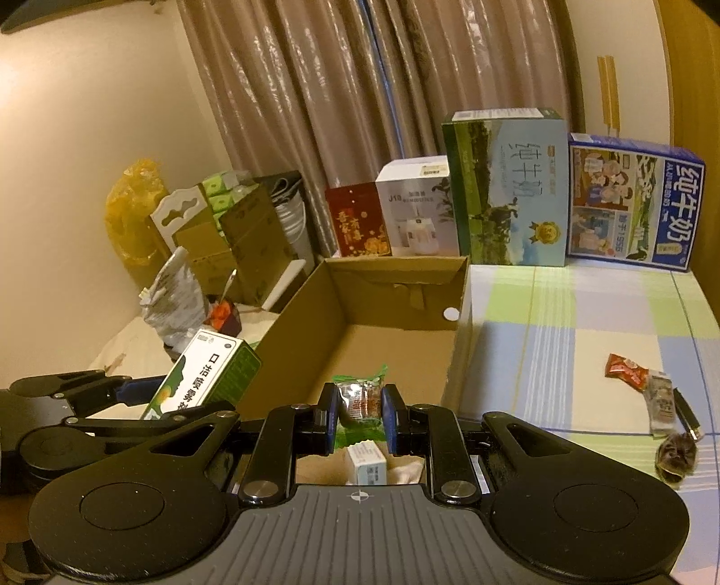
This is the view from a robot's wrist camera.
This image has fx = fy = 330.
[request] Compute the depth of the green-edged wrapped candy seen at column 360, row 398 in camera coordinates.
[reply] 12.7 centimetres
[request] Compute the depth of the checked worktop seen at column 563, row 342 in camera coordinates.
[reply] 41.7 centimetres
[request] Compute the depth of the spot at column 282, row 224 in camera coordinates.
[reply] 152.5 centimetres
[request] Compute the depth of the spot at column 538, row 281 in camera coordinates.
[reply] 52.8 centimetres
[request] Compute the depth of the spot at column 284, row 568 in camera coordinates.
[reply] 3.8 centimetres
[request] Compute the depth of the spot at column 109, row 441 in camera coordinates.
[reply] 11.3 centimetres
